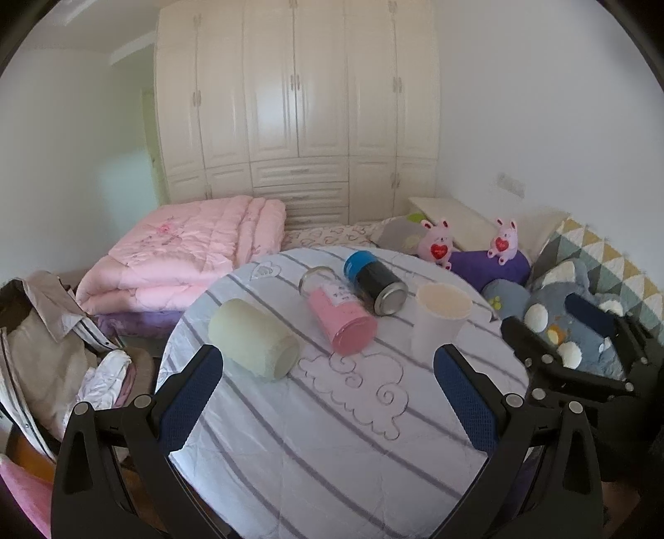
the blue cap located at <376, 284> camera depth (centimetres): 39
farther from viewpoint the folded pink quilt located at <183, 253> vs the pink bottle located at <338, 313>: folded pink quilt
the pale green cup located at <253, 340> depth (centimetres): 29
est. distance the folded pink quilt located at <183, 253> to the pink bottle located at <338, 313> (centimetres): 89
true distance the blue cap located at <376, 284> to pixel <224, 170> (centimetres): 197
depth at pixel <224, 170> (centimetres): 190
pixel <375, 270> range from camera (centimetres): 41
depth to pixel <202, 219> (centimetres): 125
